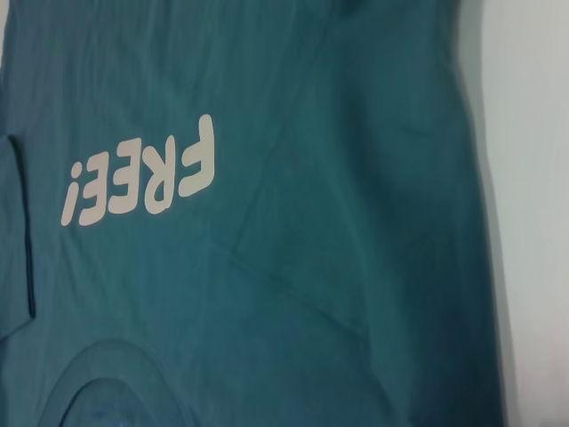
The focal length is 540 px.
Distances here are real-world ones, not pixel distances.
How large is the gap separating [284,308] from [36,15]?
441 millimetres

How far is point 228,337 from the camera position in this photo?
0.940 ft

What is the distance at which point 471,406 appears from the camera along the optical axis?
19.9cm

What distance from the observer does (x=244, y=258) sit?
0.951ft

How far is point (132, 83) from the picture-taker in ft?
1.301

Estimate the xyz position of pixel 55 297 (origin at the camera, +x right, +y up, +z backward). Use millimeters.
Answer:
(-177, -62, -412)

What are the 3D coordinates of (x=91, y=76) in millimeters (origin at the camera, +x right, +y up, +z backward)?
(-161, 113, -440)

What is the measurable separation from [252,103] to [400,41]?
3.77 inches

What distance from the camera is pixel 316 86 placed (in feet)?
0.910

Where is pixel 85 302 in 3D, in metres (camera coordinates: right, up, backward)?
(-0.144, -0.061, -0.383)

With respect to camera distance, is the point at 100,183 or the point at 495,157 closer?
the point at 495,157

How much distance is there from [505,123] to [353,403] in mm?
131

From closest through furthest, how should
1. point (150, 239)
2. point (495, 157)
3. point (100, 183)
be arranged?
1. point (495, 157)
2. point (150, 239)
3. point (100, 183)

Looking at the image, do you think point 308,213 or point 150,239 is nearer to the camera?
point 308,213

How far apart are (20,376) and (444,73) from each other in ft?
1.262

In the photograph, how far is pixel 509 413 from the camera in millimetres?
193

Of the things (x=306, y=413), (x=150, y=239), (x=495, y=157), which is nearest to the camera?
(x=495, y=157)

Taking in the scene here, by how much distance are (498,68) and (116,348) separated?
0.276m

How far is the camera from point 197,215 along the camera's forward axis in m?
0.322

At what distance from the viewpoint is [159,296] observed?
33.1 cm

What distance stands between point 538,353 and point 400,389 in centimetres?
5.3

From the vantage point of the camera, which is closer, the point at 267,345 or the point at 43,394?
the point at 267,345

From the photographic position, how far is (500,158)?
0.691 ft
